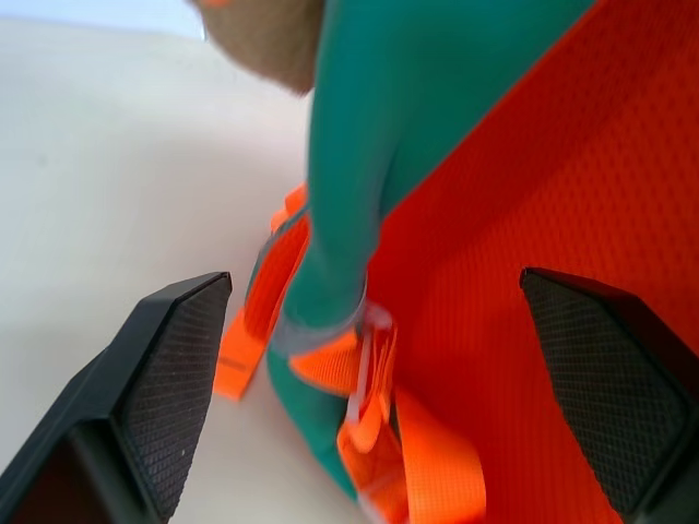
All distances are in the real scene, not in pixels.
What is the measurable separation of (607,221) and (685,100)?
2.9 cm

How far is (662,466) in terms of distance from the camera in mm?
62

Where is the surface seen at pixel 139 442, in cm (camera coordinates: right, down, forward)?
(-2.9, 2.6, 6.1)

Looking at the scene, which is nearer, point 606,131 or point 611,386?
point 611,386

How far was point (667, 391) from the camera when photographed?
0.061 meters

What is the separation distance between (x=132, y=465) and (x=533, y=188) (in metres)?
0.115

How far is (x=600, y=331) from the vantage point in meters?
0.075

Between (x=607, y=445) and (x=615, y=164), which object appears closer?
(x=607, y=445)

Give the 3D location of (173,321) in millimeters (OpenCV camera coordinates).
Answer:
(-28, 10, 71)

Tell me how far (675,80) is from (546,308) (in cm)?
5.6

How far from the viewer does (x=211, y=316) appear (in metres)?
0.089

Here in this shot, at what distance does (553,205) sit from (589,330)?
0.161ft

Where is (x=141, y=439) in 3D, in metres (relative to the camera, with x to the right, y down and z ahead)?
(-0.029, 0.025, 0.061)

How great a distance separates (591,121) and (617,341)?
61 mm

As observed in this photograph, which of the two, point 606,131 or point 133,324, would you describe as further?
point 606,131

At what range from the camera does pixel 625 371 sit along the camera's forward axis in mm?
69

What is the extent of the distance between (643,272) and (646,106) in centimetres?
3.8

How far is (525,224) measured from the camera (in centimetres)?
12.4

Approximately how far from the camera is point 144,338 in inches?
2.61

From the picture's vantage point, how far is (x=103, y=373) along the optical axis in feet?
0.202

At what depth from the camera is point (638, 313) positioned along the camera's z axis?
73mm
